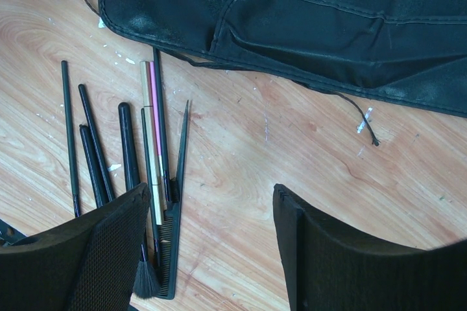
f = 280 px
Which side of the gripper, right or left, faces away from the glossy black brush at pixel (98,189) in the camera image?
right
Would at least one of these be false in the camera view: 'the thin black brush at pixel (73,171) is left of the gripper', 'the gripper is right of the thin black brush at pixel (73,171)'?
no
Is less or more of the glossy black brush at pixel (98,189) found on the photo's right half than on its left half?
less
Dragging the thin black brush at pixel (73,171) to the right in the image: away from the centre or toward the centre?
toward the centre
